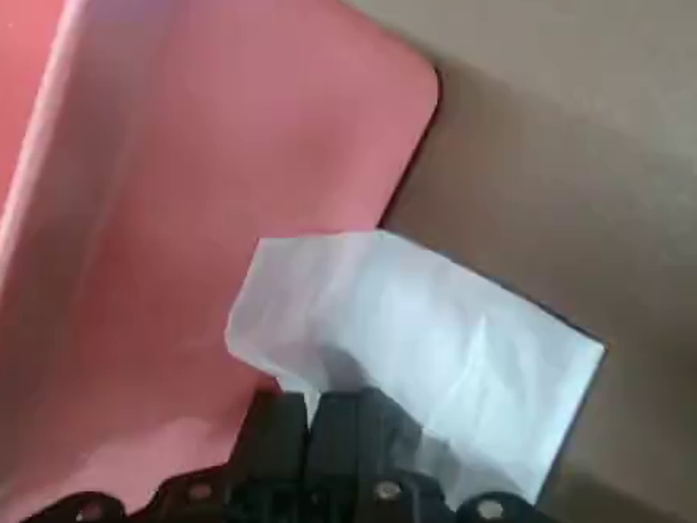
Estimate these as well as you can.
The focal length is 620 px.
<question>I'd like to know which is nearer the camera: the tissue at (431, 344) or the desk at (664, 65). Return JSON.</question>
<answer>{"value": "desk"}</answer>
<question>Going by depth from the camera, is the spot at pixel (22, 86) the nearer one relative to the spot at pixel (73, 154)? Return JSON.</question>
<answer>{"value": false}</answer>
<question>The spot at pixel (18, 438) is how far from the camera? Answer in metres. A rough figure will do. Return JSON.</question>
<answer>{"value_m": 0.12}</answer>
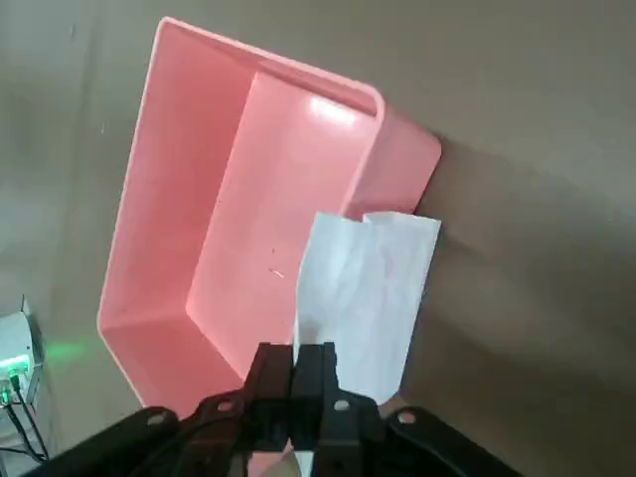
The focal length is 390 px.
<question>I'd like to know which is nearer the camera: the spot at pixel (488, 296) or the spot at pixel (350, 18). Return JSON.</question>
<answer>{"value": "spot at pixel (488, 296)"}</answer>
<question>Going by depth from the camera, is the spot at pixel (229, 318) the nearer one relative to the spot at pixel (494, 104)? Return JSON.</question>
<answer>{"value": false}</answer>
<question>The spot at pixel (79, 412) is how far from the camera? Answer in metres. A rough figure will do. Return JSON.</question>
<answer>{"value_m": 0.73}</answer>
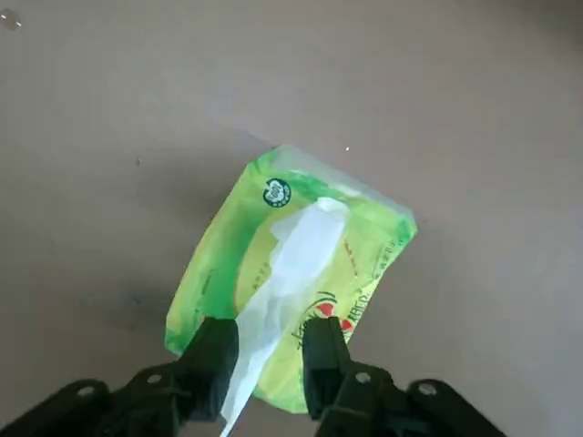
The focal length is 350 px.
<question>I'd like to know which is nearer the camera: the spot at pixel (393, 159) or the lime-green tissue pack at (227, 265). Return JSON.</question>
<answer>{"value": "lime-green tissue pack at (227, 265)"}</answer>
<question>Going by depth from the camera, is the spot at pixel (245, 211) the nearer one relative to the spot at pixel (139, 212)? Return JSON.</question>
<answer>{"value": true}</answer>
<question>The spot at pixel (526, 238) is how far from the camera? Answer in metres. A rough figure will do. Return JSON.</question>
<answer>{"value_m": 0.25}</answer>
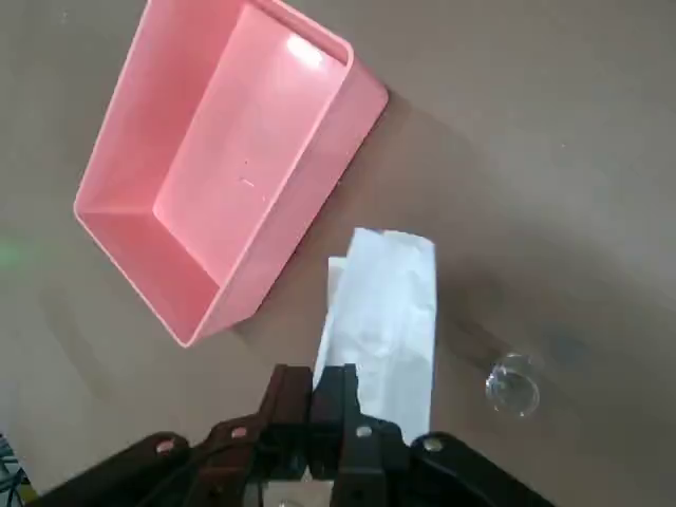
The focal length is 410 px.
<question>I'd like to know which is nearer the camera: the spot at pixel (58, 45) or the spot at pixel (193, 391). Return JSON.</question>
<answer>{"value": "spot at pixel (193, 391)"}</answer>
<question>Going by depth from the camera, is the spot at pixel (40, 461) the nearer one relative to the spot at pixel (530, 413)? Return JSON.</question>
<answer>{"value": false}</answer>
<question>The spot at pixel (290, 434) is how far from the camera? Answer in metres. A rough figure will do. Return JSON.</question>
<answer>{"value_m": 0.11}</answer>
